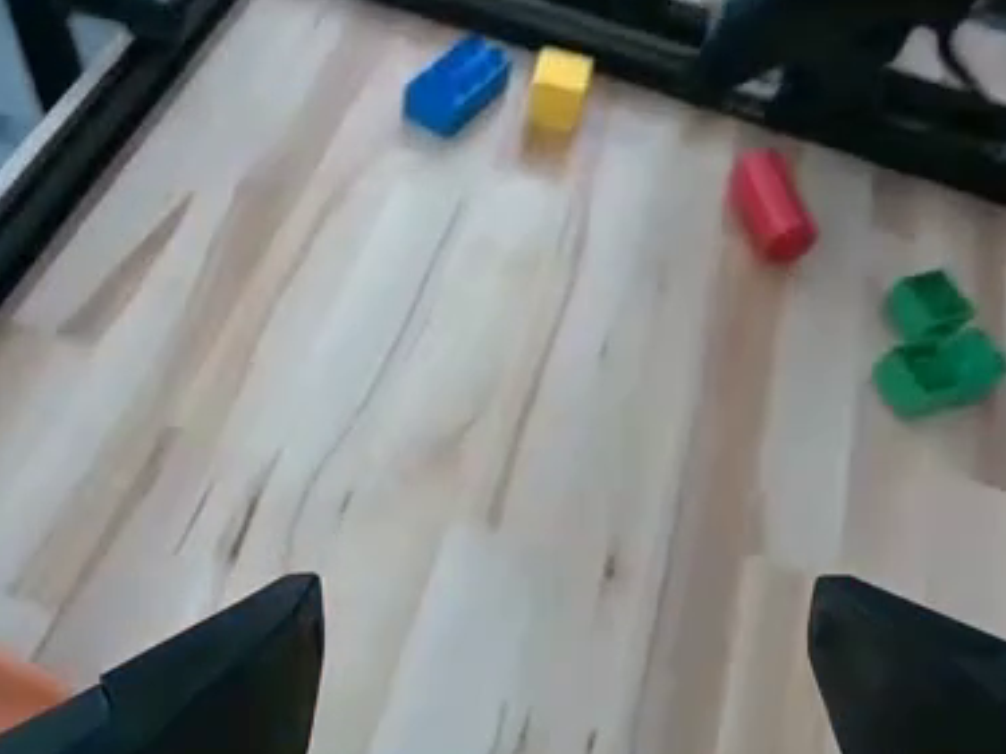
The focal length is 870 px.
Determine whether the blue block at column 460, row 84 is narrower than 20 millimeters.
Nope
